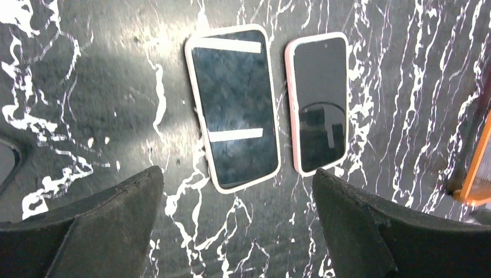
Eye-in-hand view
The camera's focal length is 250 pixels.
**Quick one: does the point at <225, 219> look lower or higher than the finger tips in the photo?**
lower

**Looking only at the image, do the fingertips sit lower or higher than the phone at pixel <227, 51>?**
lower

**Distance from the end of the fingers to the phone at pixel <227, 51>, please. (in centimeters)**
11.4

